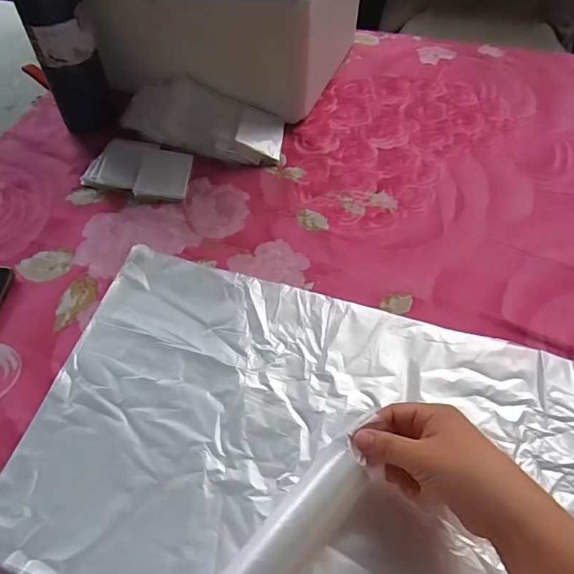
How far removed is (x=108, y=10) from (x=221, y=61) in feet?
0.54

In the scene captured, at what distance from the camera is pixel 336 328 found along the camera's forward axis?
0.44 meters

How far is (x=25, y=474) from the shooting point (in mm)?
356

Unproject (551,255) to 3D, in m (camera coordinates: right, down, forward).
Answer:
(0.279, -0.033, 0.512)

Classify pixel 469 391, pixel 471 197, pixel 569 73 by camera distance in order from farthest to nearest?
1. pixel 569 73
2. pixel 471 197
3. pixel 469 391

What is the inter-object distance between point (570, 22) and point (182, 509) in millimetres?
1428

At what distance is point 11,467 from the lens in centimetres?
36.0

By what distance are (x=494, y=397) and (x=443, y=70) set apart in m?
0.54

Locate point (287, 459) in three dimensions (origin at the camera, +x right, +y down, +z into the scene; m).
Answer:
(0.000, 0.140, 0.371)

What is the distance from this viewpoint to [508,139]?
63.0cm

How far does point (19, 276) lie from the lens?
18.95 inches

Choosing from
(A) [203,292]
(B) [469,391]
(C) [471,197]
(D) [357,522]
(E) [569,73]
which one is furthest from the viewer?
(E) [569,73]

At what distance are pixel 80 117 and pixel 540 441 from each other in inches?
26.56

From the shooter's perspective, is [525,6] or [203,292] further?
[525,6]

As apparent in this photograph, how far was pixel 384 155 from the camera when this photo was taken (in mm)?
606

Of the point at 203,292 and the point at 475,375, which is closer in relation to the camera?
the point at 475,375

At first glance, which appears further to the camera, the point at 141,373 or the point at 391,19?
the point at 391,19

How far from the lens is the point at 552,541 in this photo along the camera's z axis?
25.8cm

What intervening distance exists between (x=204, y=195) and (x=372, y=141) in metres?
0.24

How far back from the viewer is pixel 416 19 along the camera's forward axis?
1.28 meters

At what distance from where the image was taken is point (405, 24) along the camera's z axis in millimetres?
1279

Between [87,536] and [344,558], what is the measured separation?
0.632 ft

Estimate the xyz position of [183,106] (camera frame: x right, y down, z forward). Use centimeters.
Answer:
(-14.1, -24.3, 60.6)
